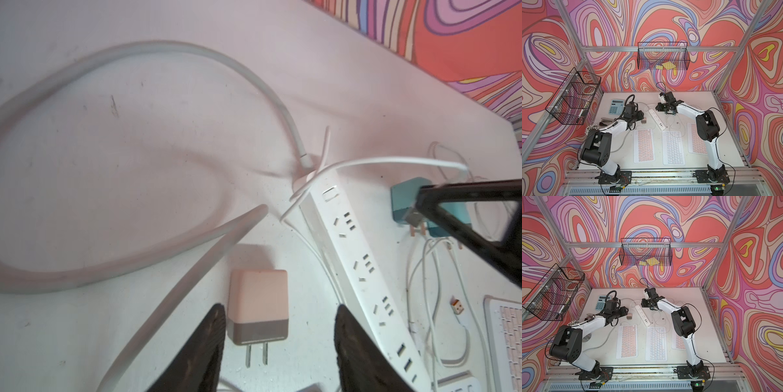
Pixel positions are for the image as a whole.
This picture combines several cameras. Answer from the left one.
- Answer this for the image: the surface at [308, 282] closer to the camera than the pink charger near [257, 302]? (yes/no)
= No
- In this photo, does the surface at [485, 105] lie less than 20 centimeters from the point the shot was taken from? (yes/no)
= No
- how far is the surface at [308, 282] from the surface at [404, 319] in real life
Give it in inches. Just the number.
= 5.2
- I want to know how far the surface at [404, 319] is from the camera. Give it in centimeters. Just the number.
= 23.3
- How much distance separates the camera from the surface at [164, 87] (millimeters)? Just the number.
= 189
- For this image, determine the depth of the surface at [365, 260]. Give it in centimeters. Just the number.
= 19.9
